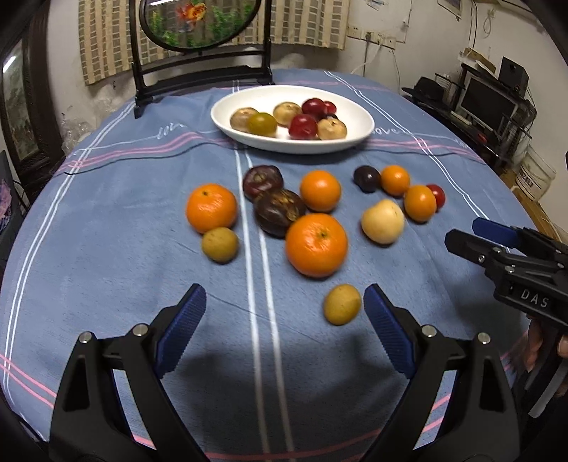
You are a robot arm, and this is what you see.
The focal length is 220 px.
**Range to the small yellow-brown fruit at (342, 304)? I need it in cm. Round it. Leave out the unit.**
13

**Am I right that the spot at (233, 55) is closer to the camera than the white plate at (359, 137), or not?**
nope

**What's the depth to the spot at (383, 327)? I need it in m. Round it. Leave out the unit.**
0.08

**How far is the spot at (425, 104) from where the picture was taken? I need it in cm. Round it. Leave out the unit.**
101

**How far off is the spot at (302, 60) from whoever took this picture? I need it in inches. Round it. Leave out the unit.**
38

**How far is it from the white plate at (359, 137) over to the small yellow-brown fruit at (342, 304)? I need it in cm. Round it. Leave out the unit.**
21

